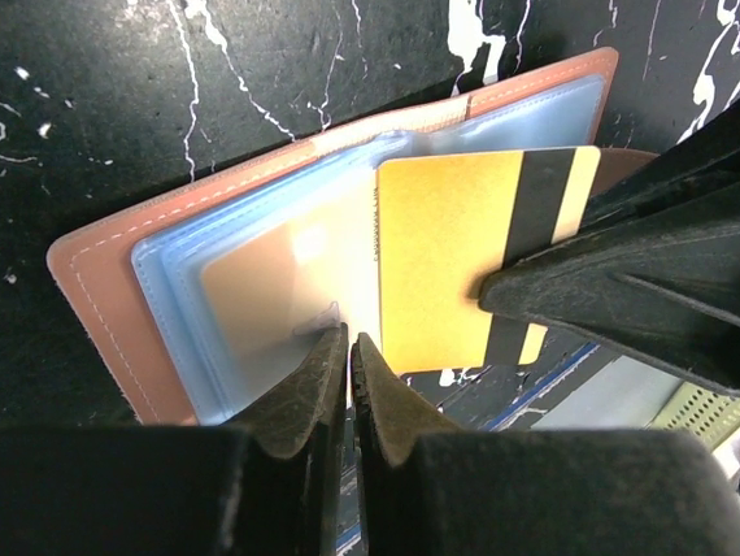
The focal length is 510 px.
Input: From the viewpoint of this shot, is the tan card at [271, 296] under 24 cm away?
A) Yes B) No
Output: A
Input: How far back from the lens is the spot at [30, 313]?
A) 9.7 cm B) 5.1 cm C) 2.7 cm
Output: A
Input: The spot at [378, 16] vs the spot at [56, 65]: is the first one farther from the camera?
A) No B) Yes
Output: B
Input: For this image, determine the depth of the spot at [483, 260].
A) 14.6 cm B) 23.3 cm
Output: A
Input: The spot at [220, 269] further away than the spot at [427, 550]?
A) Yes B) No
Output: A
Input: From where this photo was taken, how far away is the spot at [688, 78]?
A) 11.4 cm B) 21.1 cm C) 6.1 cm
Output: B
